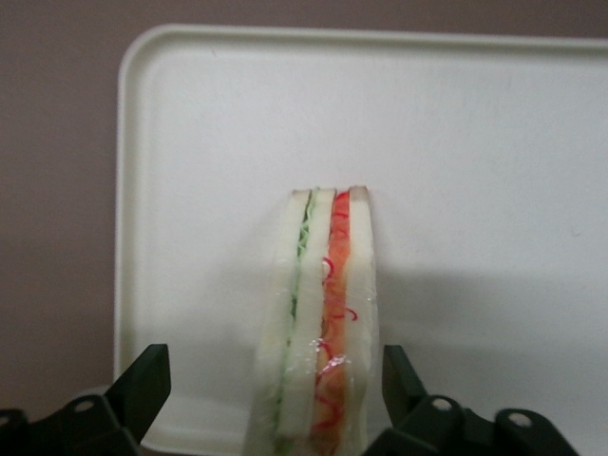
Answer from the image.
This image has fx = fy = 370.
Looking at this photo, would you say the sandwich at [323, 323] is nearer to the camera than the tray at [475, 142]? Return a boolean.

true

